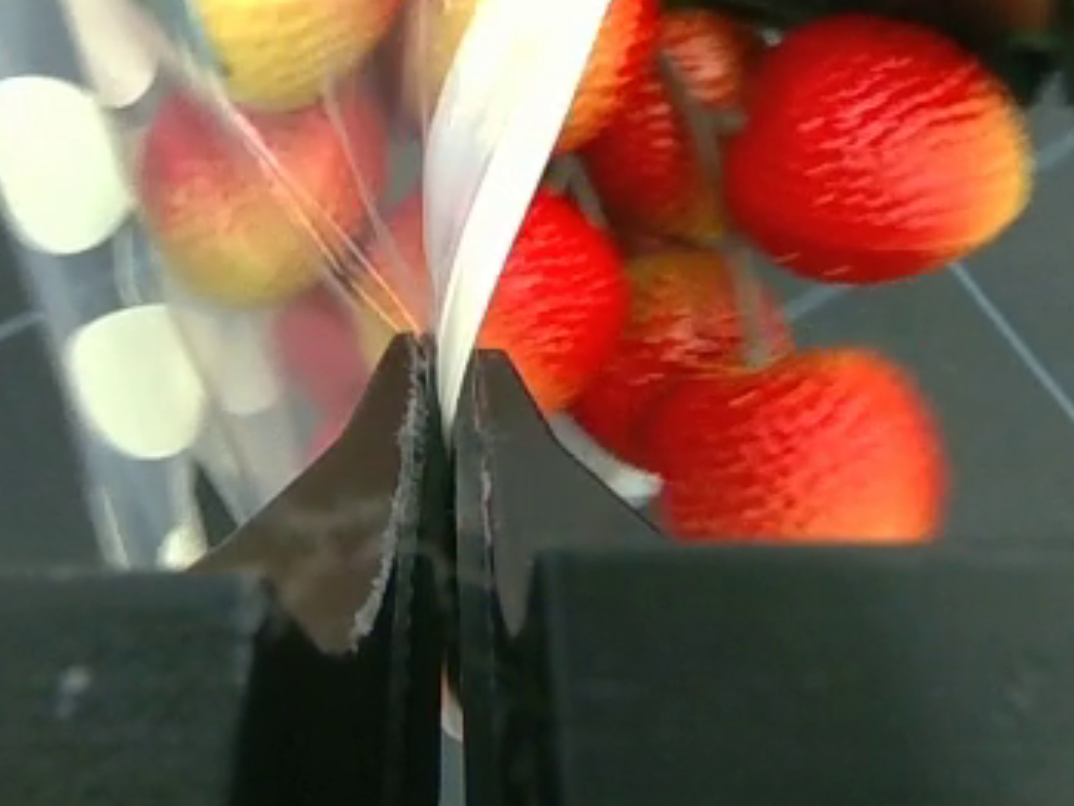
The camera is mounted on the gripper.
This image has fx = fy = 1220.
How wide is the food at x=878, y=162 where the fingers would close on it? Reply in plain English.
Maybe 38 mm.
